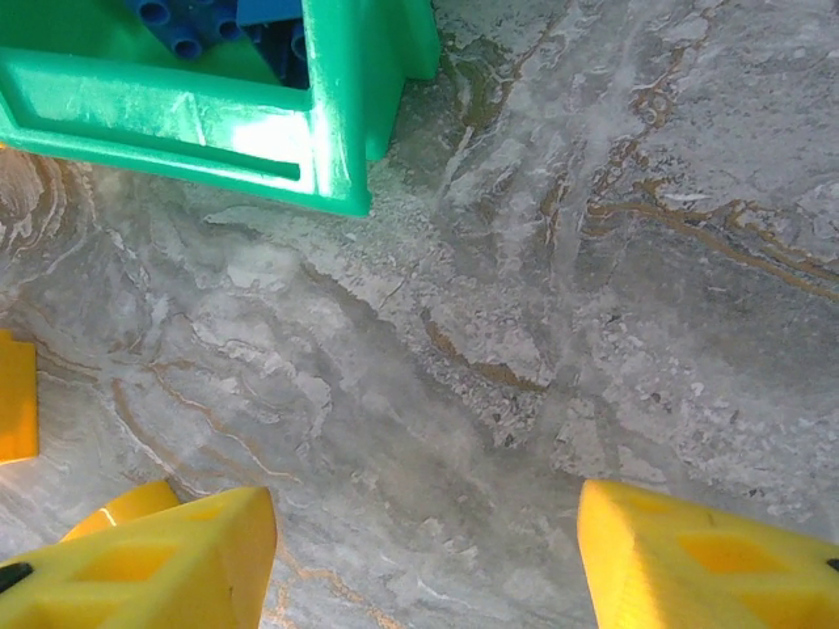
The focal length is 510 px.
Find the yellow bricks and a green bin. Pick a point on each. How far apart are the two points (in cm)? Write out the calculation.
Yellow bricks: at (15, 400), depth ≈ 16.3 cm
Green bin: at (159, 110), depth ≈ 13.1 cm
Gap across the image ≈ 10.2 cm
Depth gap = 16.3 - 13.1 = 3.2 cm
Distance = √(gap across the image² + depth gap²) = √(10.2² + 3.2²) = 10.7 cm
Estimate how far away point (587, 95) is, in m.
0.147
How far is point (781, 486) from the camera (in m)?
0.120
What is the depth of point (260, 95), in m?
0.121
